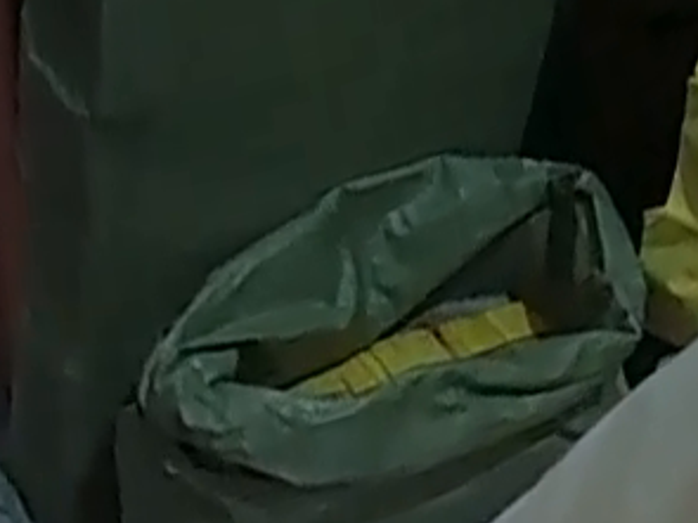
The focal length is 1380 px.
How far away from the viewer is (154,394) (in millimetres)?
1246

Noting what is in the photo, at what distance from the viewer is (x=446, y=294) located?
1615 mm

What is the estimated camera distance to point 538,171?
1.617m

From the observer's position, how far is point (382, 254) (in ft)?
5.058

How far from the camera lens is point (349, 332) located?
1.535 metres

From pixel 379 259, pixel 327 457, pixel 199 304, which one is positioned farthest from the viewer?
pixel 379 259

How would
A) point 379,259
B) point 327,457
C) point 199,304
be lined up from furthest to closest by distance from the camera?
point 379,259 > point 199,304 > point 327,457

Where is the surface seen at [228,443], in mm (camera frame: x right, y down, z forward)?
(-106, 160, 1211)

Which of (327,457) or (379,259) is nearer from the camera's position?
(327,457)

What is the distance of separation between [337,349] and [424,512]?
0.818ft

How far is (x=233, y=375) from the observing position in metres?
1.297

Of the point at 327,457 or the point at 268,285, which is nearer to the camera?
the point at 327,457

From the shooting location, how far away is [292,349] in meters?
1.433

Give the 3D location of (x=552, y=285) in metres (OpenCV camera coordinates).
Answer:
(0.241, 0.028, 1.635)

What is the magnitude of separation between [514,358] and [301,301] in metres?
0.236

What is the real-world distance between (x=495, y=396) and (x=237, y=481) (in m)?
0.257

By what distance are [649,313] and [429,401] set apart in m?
0.317

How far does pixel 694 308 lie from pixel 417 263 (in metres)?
0.315

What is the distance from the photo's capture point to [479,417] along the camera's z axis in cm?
129.1

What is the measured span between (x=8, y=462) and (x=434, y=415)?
0.822 meters

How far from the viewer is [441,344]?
1.644 m

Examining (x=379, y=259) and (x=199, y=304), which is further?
(x=379, y=259)

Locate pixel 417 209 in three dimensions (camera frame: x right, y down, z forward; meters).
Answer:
(0.078, -0.059, 1.566)
